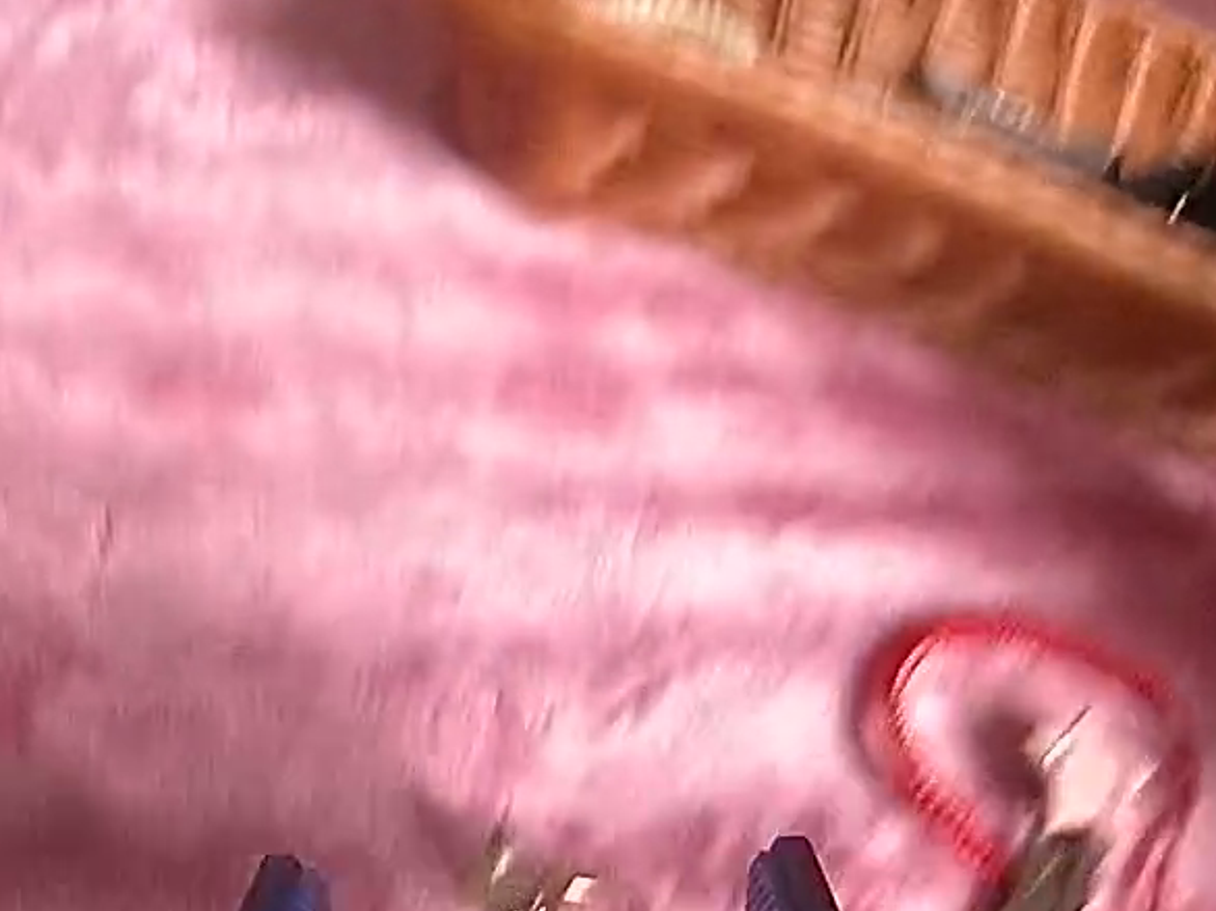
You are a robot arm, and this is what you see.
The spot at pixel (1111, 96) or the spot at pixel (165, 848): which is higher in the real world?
the spot at pixel (1111, 96)
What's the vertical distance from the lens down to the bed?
about 14.1 cm
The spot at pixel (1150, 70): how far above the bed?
about 4.5 cm
